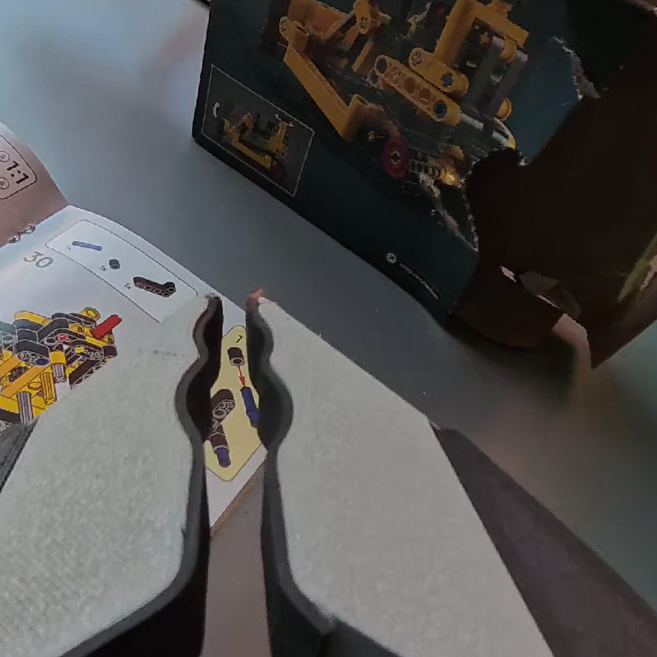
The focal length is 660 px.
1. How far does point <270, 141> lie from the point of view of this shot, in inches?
Close to 10.7 in.
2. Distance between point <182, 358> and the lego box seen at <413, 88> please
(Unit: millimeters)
Around 153 mm.
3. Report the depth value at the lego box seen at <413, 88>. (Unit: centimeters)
Somewhere near 22.7 cm.
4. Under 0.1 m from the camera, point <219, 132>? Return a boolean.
false
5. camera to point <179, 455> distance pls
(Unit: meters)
The depth is 0.088 m.
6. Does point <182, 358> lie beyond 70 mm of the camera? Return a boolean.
true
